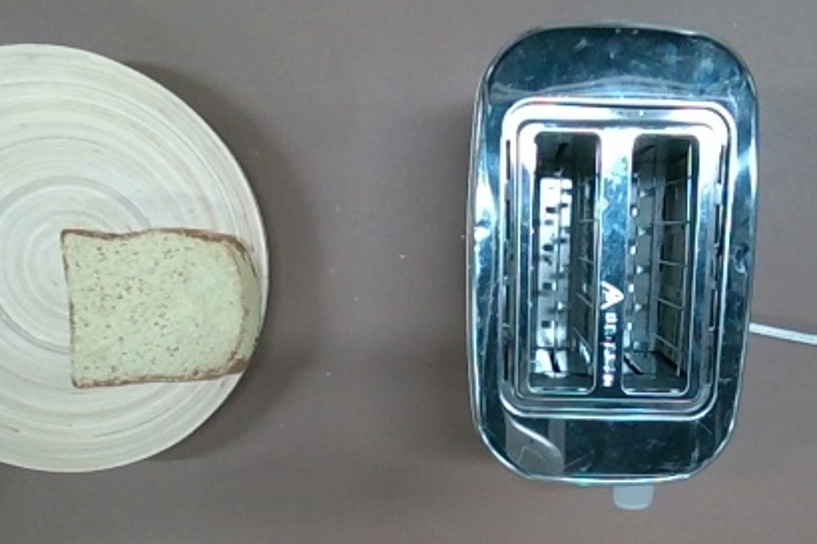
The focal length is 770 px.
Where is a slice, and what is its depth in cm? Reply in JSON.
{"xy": [166, 301], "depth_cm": 57.2}
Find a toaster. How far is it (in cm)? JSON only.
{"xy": [612, 172], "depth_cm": 40.9}
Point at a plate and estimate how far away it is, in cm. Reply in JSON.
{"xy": [14, 142], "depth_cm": 55.3}
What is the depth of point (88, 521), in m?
0.629
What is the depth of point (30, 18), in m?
0.566
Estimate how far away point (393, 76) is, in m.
0.570
